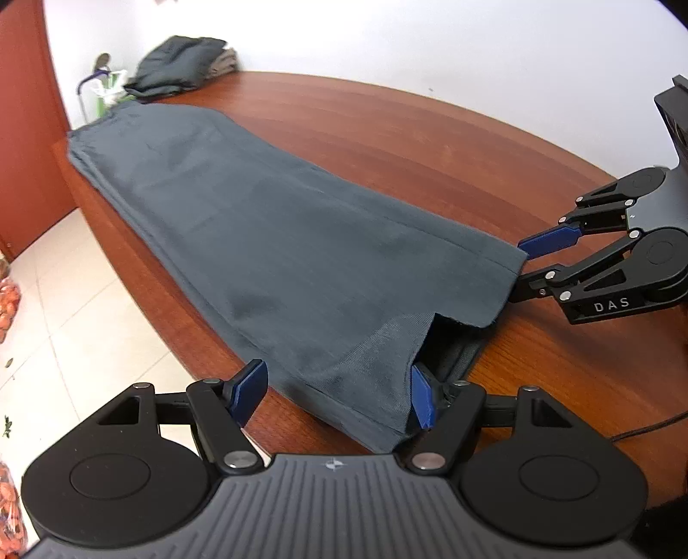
Depth of the spot at pixel [424, 288] from the viewer in inches?
=> approximately 8.8 in
Does the spot at pixel [384, 418] or the spot at pixel [477, 337] sit farther from the camera?
=> the spot at pixel [477, 337]
Given 10 in, is the spot at pixel [491, 120] nearer the camera than that?
=> no
Let me know the depth of the spot at pixel [438, 179]. I need it in inches.
=> approximately 14.0 in
In terms of distance from the camera, does the spot at pixel [103, 293] exceed the spot at pixel [398, 398]?
=> yes
Could you work out the distance between the spot at pixel [103, 293] and the spot at pixel [384, 418] in inches?
=> approximately 63.5 in
Estimate how far the spot at pixel [398, 398] lies from the spot at pixel [477, 337] in the physical scene. I need it in inches.
=> approximately 3.3 in
